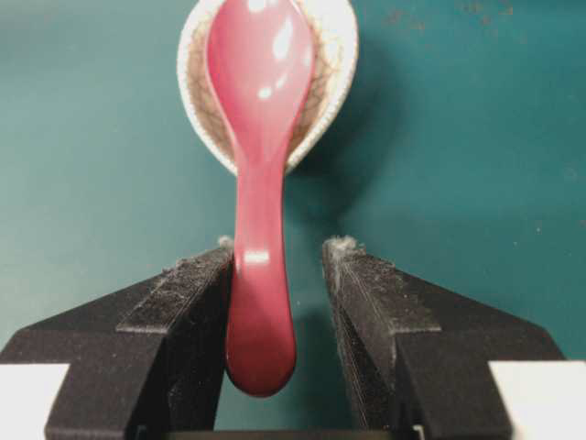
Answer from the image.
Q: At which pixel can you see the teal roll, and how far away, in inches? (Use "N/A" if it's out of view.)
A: N/A
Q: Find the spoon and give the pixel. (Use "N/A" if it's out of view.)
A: (262, 182)
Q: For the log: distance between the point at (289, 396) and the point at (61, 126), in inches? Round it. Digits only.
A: 6
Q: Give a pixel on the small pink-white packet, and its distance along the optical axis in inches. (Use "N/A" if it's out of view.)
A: N/A
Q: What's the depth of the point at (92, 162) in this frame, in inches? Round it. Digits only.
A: 9
